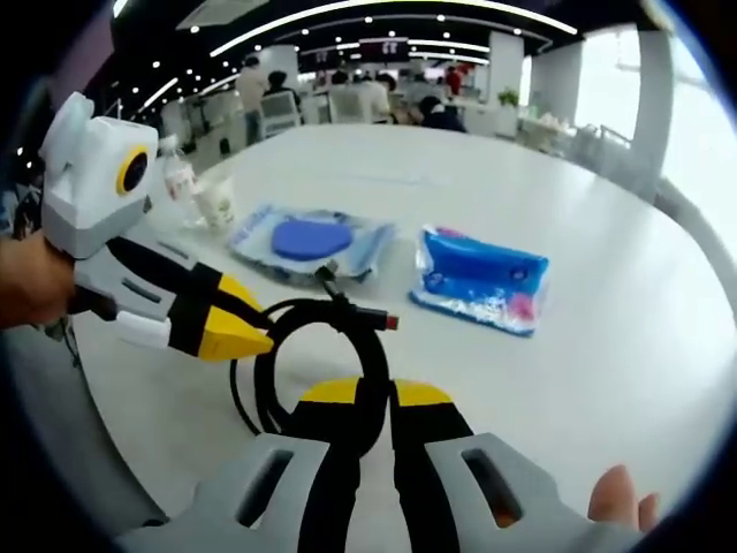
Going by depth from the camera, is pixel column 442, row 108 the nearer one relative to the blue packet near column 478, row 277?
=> No
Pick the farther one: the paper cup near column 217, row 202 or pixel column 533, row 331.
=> paper cup near column 217, row 202
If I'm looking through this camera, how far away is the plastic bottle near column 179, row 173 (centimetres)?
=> 29.1
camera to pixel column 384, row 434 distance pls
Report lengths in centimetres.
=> 14.2
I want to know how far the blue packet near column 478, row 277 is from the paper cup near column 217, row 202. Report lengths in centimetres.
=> 35.5
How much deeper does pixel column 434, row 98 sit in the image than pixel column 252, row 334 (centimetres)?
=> 189.1
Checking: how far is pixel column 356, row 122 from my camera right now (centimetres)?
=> 221.5
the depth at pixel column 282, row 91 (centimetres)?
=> 206.0
